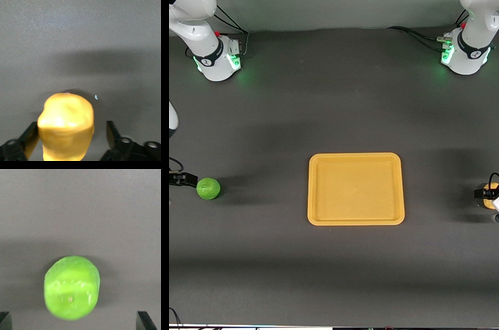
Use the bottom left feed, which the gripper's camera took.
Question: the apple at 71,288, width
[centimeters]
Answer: Best guess: 6.4 centimeters.

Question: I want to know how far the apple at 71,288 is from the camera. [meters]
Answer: Roughly 0.234 meters.

